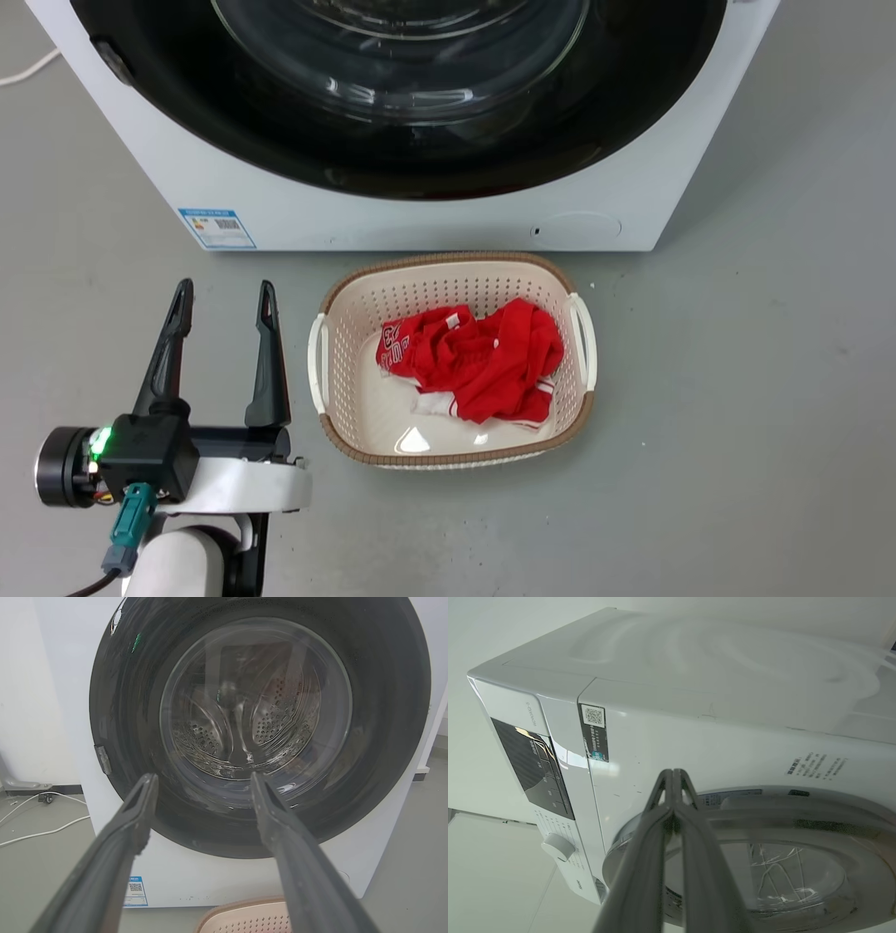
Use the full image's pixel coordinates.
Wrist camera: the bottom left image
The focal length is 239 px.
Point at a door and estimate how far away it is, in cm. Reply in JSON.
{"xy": [386, 718], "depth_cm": 34.9}
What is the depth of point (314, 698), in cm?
41.1
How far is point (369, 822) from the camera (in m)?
0.475
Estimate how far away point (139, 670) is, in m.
0.332
